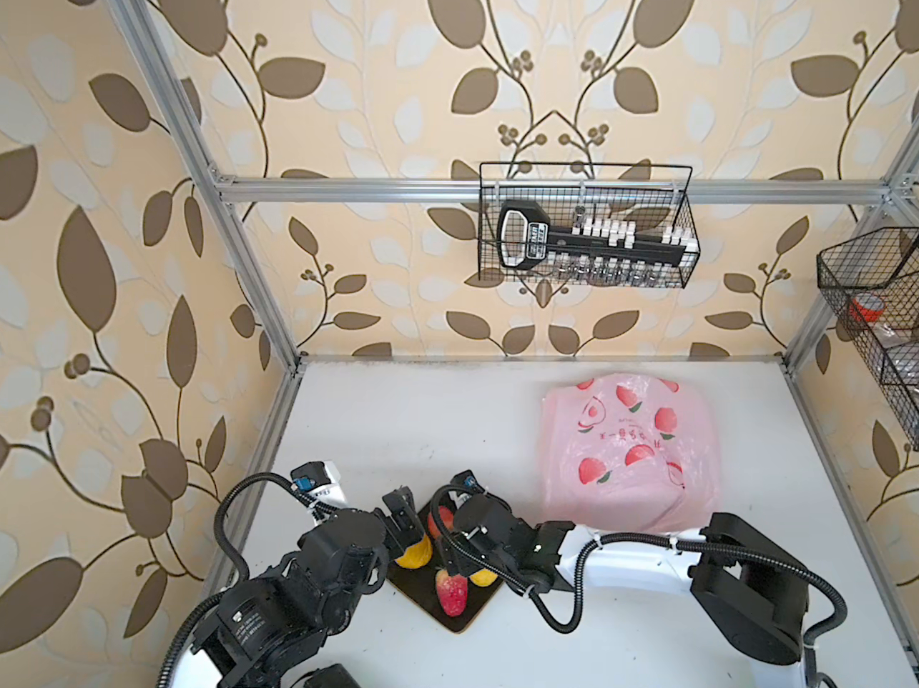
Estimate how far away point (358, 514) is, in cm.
51.3
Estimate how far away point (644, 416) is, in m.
1.021
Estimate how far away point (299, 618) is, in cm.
46.5
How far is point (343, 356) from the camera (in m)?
1.261
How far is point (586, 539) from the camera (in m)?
0.616
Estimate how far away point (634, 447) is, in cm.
97.5
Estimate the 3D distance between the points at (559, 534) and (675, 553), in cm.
16.3
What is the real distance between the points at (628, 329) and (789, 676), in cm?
80.8
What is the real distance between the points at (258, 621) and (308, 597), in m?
0.046
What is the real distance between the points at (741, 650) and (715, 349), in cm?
85.9
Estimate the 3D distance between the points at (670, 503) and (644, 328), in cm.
42.4
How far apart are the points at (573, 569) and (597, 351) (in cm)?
73.7
